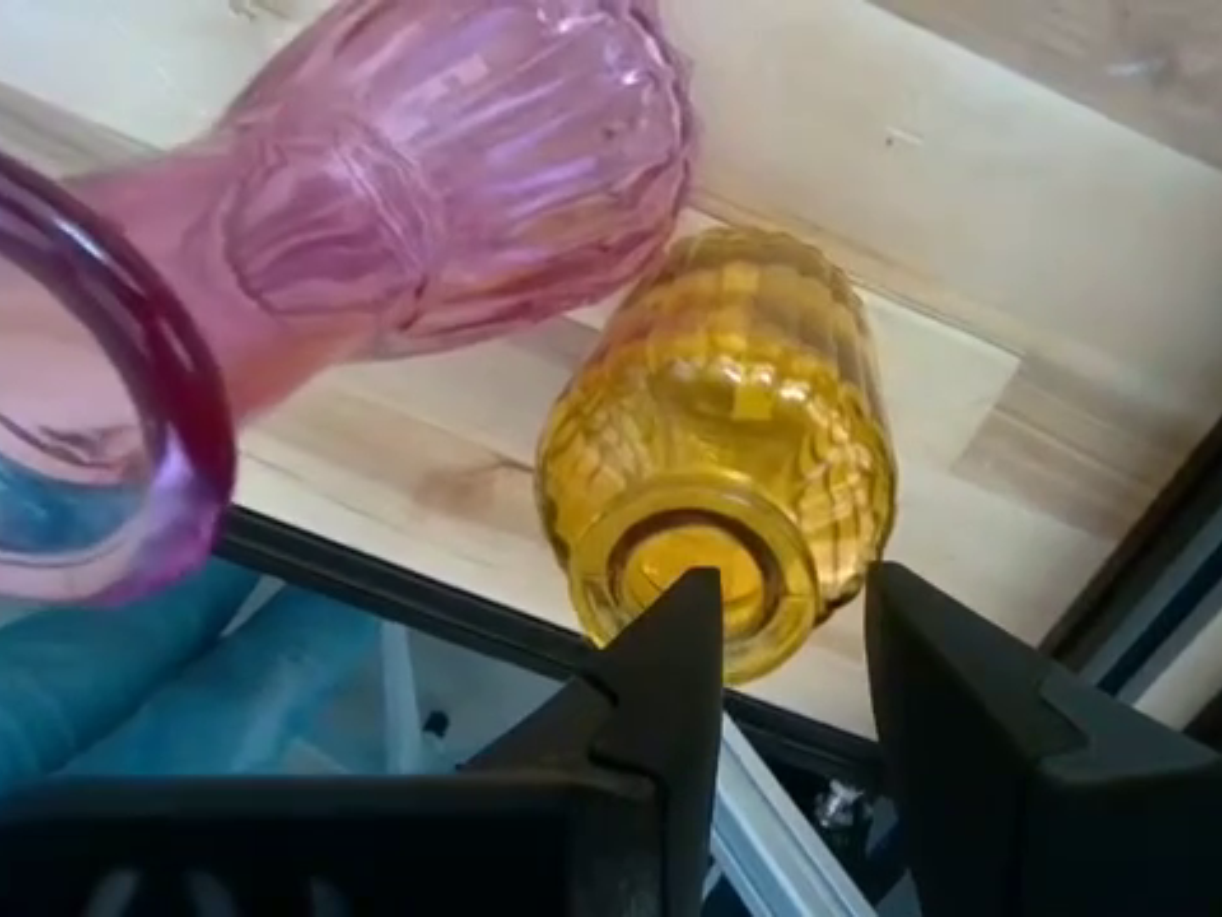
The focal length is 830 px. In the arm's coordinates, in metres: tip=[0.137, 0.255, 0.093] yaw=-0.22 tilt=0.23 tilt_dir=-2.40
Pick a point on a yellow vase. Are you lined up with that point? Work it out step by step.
Yellow vase: pixel (714, 485)
Spot straight below the gripper: (800, 560)
Error right in the picture ≈ -0.012 m
Error up in the picture ≈ 0.010 m
Picture right, in the arm's axes = (cos(yaw), sin(yaw)) = (cos(-0.22), sin(-0.22)) = (0.976, -0.218)
Picture up, in the arm's axes = (-sin(yaw), cos(yaw)) = (0.218, 0.976)
Move = error right * picture right + error up * picture up = -0.012 * (0.976, -0.218) + 0.010 * (0.218, 0.976) = (-0.010, 0.012) m
New position = tip + move = (0.137, 0.255) + (-0.010, 0.012) = (0.127, 0.267) m
Length of the move = sqrt((-0.010)^2 + 0.012^2) = 0.016 m
Lined up (within 0.02 m)? 0.016 < 0.02, so yes
